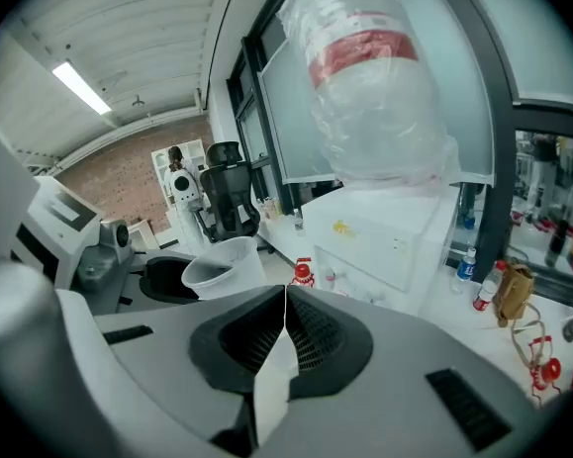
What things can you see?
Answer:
A gripper, a whitish tub, a white box, a plastic-wrapped bundle, bottles, a brown paper bag, an office chair, windows and a brick wall.
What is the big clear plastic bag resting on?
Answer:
A white box
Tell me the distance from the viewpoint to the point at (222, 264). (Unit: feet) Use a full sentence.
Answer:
The distance between the lens and the point at (222, 264) is 0.5 feet.
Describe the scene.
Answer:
A wrist or gripper camera looks out over a bright room with a brick wall and large windows with pale blinds. Dark gripper fingers are in front, with a whitish tub beyond them and a white box topped by a plastic-wrapped bundle to the right. A black office chair and a white robot-like machine stand in the background.
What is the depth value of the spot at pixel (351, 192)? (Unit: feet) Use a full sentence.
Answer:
The spot at pixel (351, 192) appears at a camera distance of 1.0 feet.
